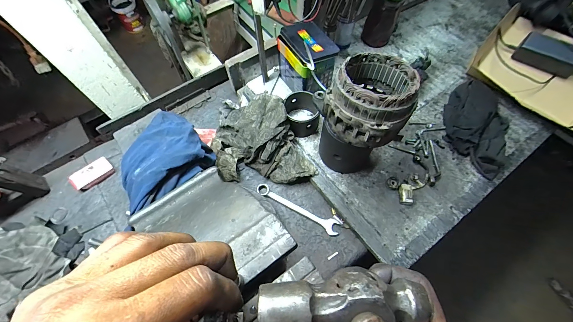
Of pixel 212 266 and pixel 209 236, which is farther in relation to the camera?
pixel 209 236

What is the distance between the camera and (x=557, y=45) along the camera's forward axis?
24.12 inches

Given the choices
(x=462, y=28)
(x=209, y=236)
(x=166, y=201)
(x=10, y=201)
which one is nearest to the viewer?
(x=209, y=236)

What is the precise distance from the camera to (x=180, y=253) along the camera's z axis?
0.14 metres

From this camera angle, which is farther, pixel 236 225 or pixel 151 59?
pixel 151 59

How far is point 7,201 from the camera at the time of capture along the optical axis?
55.7 centimetres

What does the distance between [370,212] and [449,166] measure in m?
0.22

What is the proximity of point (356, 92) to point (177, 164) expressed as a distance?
0.30 meters

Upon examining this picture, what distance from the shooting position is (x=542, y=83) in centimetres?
63.9

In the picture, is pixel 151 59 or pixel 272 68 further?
pixel 151 59

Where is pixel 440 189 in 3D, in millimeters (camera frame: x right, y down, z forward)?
(336, 61, 547)

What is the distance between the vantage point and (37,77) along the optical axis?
155.2 centimetres

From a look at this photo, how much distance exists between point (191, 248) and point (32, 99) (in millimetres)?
2174

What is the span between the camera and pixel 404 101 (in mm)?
347

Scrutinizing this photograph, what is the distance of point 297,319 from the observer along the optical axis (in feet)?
0.47

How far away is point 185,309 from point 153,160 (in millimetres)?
347

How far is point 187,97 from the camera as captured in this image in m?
0.69

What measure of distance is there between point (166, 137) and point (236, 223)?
255 mm

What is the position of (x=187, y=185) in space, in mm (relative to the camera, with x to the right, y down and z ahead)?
(-152, 39, 387)

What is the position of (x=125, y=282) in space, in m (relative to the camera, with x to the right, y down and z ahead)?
(-0.075, 0.057, 0.117)

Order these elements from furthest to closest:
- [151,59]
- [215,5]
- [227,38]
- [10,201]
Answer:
[151,59] > [227,38] > [215,5] > [10,201]

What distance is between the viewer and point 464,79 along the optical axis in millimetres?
677

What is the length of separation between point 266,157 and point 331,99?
0.671ft
